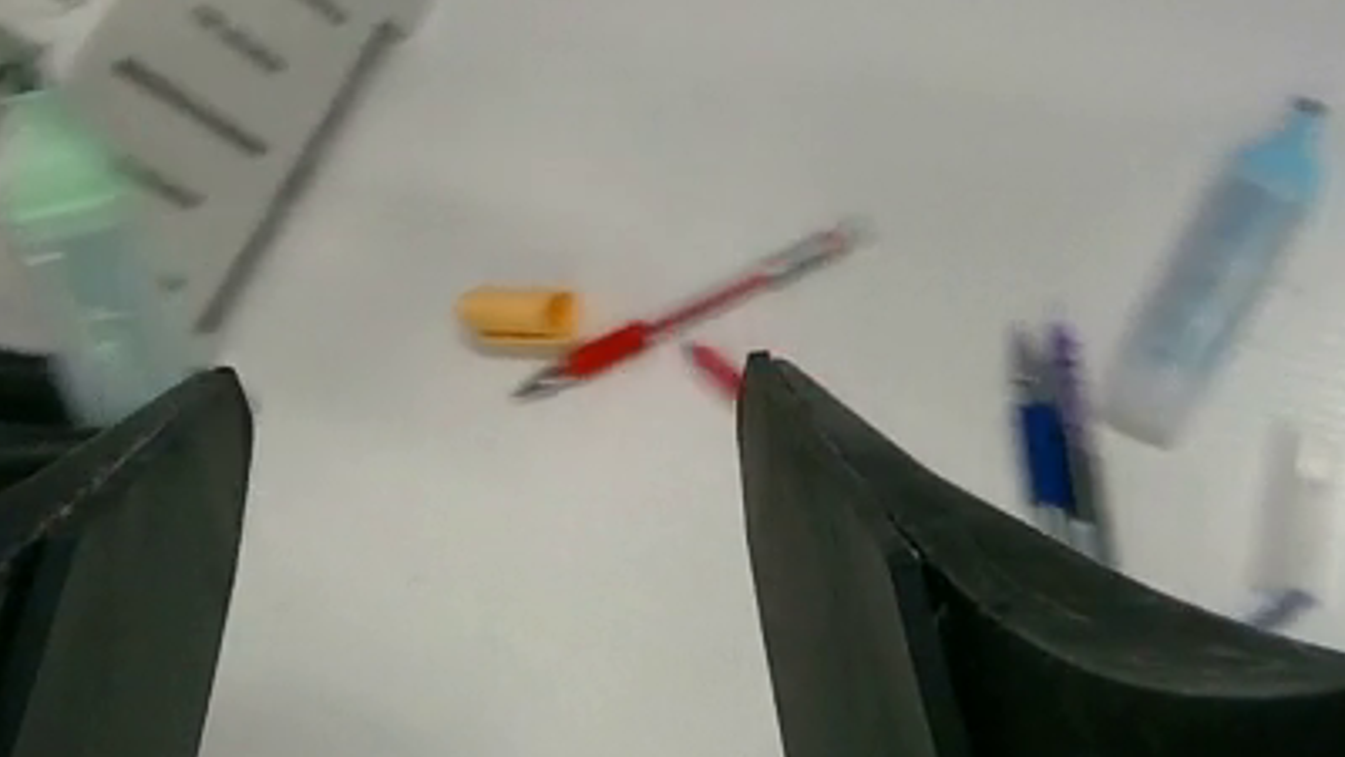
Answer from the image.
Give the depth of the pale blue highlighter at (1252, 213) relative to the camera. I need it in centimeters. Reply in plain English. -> From the viewpoint of this photo, the pale blue highlighter at (1252, 213) is 36.3 cm away.
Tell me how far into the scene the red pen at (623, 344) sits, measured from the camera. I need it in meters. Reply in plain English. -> Along the camera's viewing axis, the red pen at (623, 344) is 0.447 m out.
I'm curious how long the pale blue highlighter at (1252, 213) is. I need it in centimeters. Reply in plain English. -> From one end to the other, the pale blue highlighter at (1252, 213) is roughly 10.8 cm.
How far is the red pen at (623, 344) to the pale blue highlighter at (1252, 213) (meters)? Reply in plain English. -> The real-world distance between the red pen at (623, 344) and the pale blue highlighter at (1252, 213) is approximately 0.193 m.
